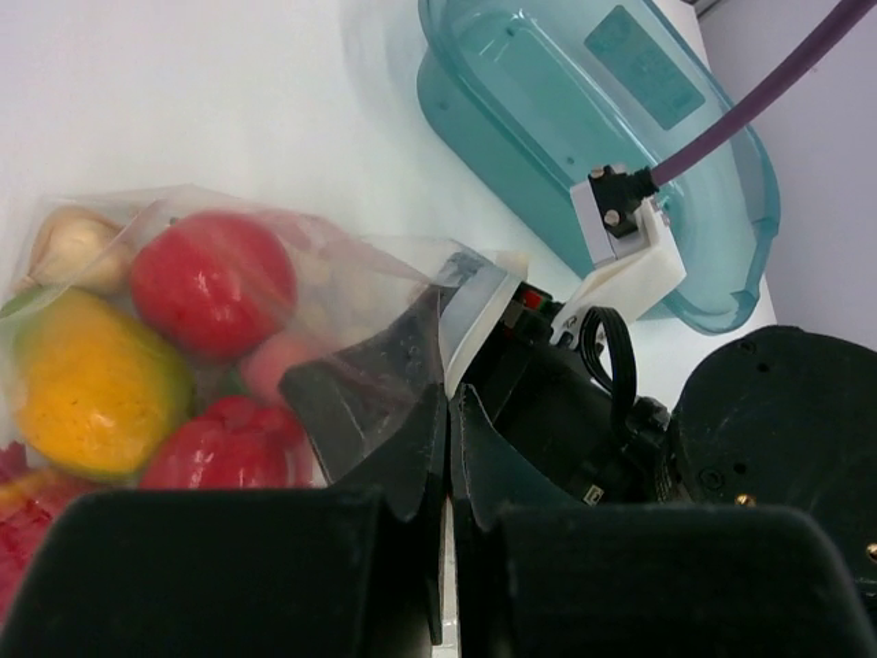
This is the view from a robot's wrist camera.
width (the red fruit at <214, 280>) (millimeters): 75
